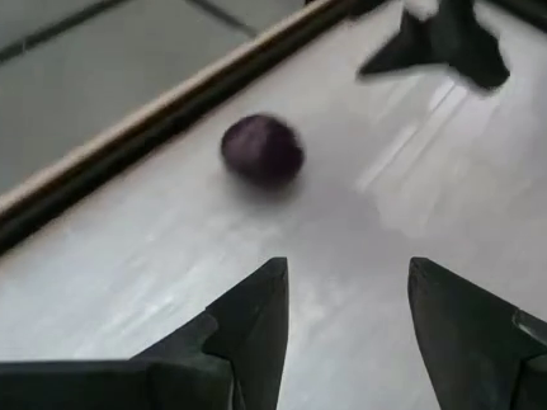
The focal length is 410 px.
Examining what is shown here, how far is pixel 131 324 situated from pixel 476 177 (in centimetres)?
32.0

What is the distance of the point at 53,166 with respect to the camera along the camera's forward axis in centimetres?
34.9

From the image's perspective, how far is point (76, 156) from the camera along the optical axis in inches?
13.85

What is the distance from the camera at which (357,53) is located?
0.456 meters

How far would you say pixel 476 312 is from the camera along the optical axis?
2.76 inches

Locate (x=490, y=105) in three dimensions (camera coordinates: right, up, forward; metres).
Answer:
(0.235, 0.107, 0.424)

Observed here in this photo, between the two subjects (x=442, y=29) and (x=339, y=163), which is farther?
(x=339, y=163)

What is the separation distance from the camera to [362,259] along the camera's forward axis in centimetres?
32.6

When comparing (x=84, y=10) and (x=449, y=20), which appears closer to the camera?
(x=449, y=20)

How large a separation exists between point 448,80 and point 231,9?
166.3cm

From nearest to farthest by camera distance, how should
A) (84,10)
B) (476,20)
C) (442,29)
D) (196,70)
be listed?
(476,20) → (442,29) → (196,70) → (84,10)

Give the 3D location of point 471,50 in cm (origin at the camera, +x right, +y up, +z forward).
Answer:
(11.2, 8.7, 22.2)

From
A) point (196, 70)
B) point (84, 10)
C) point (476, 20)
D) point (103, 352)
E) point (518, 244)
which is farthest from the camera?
point (84, 10)

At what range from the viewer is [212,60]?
1695mm

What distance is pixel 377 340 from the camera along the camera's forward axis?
0.961 feet

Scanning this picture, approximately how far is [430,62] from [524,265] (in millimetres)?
191

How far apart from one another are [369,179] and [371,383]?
0.567 feet

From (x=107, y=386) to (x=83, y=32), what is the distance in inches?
79.29

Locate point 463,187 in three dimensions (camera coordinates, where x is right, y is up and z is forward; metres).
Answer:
(0.176, 0.017, 0.366)

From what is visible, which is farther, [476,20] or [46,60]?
[46,60]

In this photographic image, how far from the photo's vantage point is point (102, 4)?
6.081 ft

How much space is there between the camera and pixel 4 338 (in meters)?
0.290

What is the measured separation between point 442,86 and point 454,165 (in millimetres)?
108
